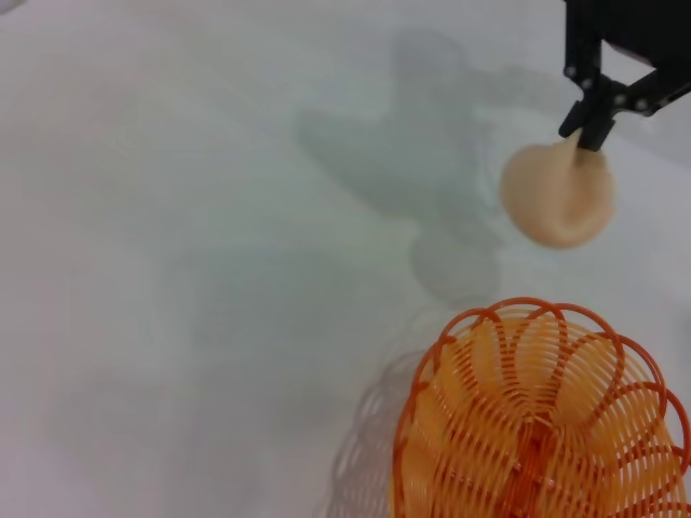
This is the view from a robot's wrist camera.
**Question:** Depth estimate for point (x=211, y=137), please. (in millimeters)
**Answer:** 414 mm

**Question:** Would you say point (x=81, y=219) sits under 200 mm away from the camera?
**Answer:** No

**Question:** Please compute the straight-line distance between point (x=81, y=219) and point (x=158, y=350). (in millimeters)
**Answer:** 89 mm

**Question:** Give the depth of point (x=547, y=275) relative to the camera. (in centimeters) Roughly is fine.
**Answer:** 41 cm

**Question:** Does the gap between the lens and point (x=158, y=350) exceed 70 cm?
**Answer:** No

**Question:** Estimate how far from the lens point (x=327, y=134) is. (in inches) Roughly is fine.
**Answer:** 17 in

